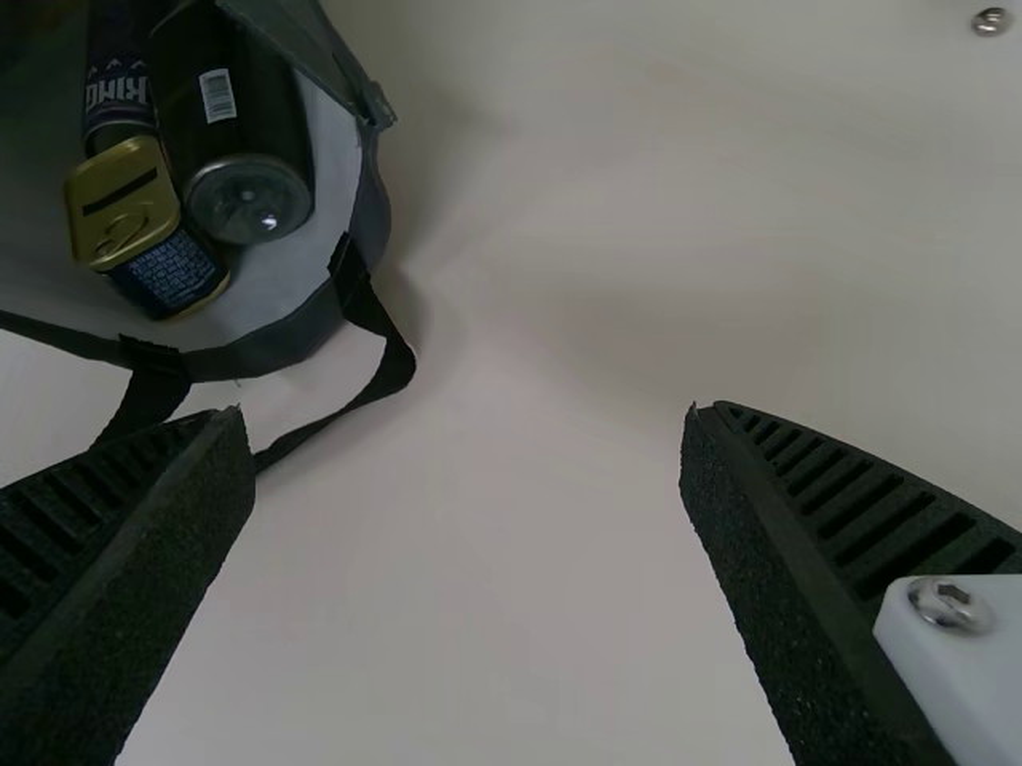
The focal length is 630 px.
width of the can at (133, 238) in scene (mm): 51
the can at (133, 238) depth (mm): 301
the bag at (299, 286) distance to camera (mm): 330
